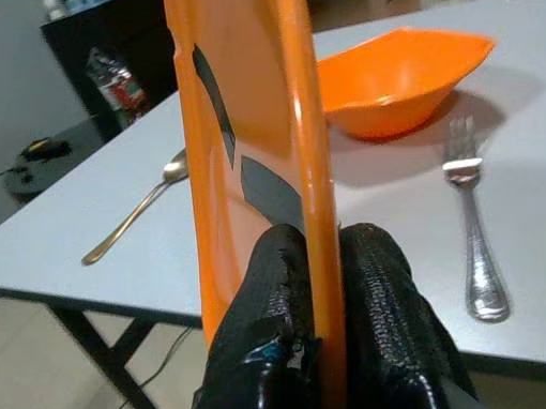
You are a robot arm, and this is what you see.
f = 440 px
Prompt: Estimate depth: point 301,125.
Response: About 6.4 centimetres

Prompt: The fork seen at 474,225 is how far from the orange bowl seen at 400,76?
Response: About 23.2 centimetres

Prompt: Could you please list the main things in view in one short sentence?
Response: A black gripper holding a flat orange item, an orange bowl, a fork and a spoon on a white table, and a bottle in the background.

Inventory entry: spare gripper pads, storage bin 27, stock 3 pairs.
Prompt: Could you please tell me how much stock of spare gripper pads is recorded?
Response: 3 pairs

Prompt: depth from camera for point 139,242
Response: About 38.3 centimetres

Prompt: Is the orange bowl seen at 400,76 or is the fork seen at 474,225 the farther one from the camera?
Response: The orange bowl

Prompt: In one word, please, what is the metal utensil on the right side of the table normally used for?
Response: Eating

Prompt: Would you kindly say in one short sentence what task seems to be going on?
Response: The gripper seems to be moving a flat orange item while setting or clearing a table.

